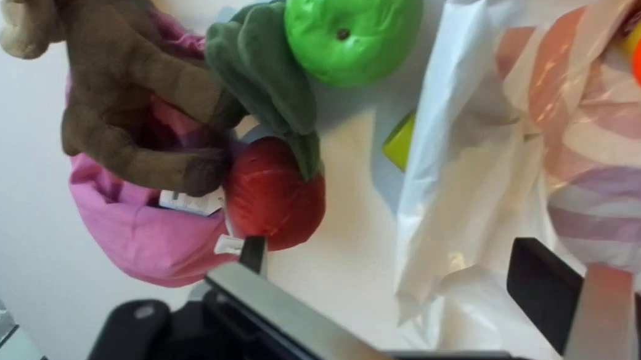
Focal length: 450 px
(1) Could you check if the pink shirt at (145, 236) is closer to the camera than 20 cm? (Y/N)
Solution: N
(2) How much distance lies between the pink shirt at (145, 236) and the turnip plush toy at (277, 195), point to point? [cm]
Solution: 11.9 cm
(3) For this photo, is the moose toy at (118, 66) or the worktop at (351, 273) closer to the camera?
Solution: the moose toy
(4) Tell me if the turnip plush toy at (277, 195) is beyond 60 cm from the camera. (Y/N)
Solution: N
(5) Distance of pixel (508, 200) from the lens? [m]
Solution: 0.306 m
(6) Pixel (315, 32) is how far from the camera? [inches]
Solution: 9.7 in
